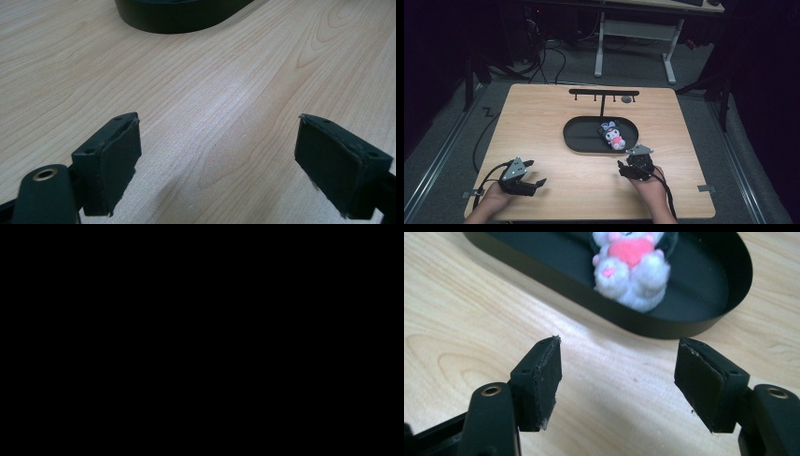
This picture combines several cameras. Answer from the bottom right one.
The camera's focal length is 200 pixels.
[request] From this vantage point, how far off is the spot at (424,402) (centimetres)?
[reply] Roughly 13 cm
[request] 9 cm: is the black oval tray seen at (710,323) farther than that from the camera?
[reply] Yes
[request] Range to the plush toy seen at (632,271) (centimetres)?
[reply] Roughly 13 cm
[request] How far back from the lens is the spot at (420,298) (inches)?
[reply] Roughly 6 in
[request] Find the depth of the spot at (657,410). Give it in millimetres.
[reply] Roughly 144 mm
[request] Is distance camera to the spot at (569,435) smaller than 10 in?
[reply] Yes
